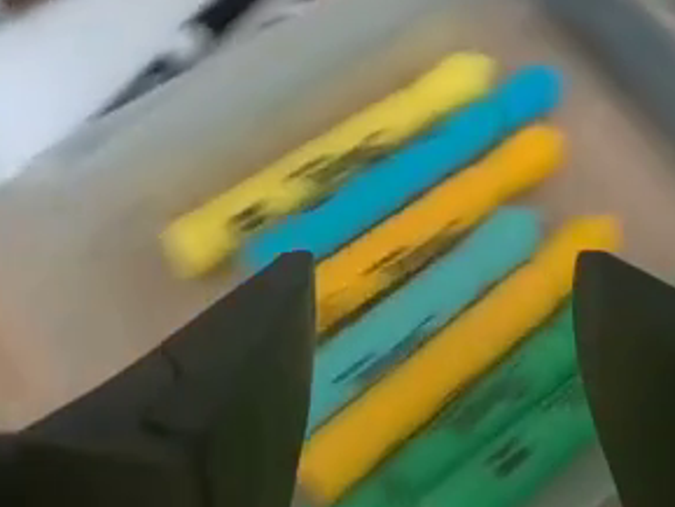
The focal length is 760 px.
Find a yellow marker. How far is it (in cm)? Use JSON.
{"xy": [377, 421], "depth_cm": 20.8}
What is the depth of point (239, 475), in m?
0.066
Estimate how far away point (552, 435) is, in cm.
20.1
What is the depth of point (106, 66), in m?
0.264
